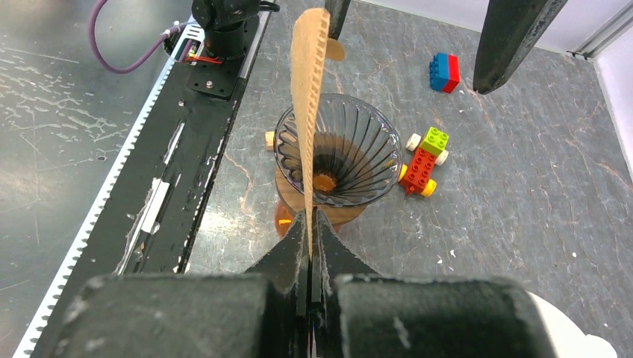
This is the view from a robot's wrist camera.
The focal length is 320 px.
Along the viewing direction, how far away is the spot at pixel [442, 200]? ~493 mm
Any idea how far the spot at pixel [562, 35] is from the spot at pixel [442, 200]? ~578 mm
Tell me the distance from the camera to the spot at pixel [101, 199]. ~409 mm
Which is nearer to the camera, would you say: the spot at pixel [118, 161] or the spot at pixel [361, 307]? the spot at pixel [361, 307]
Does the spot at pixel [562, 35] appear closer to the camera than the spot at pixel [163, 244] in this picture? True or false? false
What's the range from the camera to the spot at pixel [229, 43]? ~501 mm
